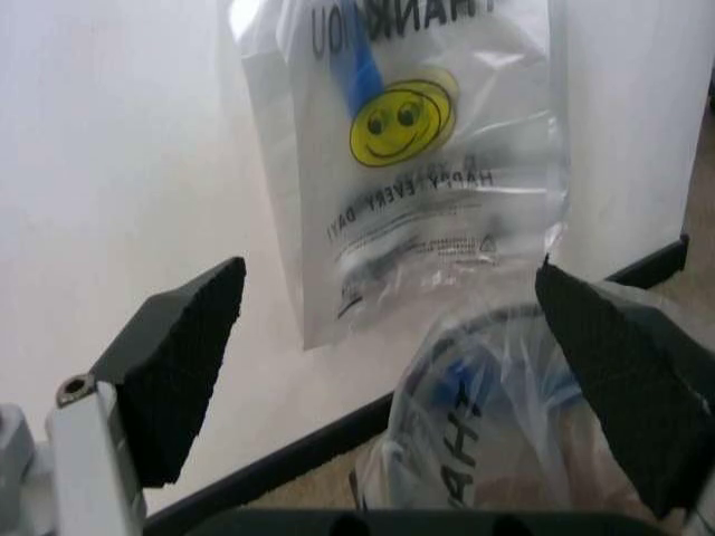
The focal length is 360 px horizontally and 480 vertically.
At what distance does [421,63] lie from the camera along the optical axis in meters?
0.374

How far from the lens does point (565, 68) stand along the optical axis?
360 mm

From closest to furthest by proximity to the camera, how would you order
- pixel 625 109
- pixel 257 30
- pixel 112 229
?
pixel 257 30 → pixel 112 229 → pixel 625 109

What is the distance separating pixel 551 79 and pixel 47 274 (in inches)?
21.41

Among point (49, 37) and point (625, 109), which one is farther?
point (625, 109)

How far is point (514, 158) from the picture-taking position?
0.390 m

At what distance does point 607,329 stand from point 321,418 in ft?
1.545

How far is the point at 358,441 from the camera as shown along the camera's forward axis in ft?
1.816

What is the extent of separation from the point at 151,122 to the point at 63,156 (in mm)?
88

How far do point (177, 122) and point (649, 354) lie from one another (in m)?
0.399

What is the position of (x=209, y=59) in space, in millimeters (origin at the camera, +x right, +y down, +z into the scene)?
(-144, -155, 356)

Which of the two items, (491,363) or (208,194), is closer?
(491,363)

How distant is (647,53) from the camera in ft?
1.510

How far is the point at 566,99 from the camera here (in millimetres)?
373

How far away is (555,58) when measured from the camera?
0.354m

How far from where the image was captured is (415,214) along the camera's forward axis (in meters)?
0.434

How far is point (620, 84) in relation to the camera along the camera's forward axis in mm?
465

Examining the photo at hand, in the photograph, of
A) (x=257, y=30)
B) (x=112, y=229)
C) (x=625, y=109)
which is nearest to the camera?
(x=257, y=30)

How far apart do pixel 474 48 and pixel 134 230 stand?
38.2cm

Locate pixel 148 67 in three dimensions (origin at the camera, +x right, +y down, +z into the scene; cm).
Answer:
(-19.9, -14.6, 34.7)

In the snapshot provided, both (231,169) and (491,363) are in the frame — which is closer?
(491,363)

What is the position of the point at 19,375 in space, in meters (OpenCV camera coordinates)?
(-0.383, 0.091, 0.411)

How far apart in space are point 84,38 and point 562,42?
17.68 inches
